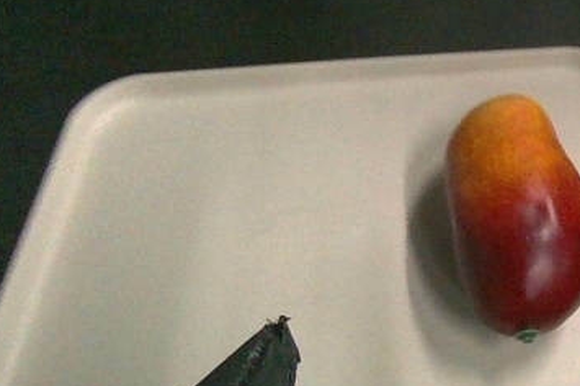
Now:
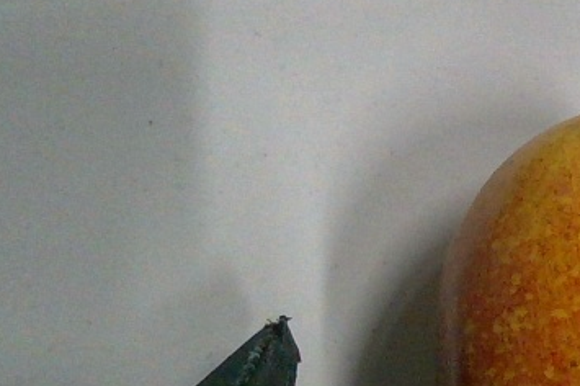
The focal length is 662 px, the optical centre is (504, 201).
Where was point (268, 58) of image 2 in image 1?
[381, 109]
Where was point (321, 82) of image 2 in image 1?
[402, 117]
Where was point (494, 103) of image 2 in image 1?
hidden
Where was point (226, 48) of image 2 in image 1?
[364, 107]
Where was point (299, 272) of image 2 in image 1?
[393, 178]
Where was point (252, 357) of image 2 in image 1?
on the gripper
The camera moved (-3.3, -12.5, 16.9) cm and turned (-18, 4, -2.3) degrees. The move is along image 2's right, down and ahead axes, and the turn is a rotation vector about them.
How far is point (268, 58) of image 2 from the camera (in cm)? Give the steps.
Same point in image 1: (381, 109)
Lens distortion: small
Without the rotation = (381, 109) rotated by (18, -4, 2.3) degrees = (325, -131)
Disparity in y = -131 − 58 = -189 px
Pixels from centre = -131 − 201 = -332 px
Depth = (focal length × move down − pixels from centre × move ahead) ÷ disparity = (662 × (-12.5) − (-332) × 16.9) ÷ (-189) = (-8275 − (-5610.8)) ÷ (-189) = -2664.2 ÷ (-189) = 14.1 cm
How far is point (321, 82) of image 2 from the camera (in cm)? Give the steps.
Same point in image 1: (402, 117)
Lens distortion: small
Without the rotation = (402, 117) rotated by (18, -4, 2.3) degrees = (350, -120)
Disparity in y = -120 − 82 = -202 px
Pixels from centre = -120 − 201 = -321 px
Depth = (focal length × move down − pixels from centre × move ahead) ÷ disparity = (662 × (-12.5) − (-321) × 16.9) ÷ (-202) = (-8275 − (-5424.9)) ÷ (-202) = -2850.1 ÷ (-202) = 14.1 cm
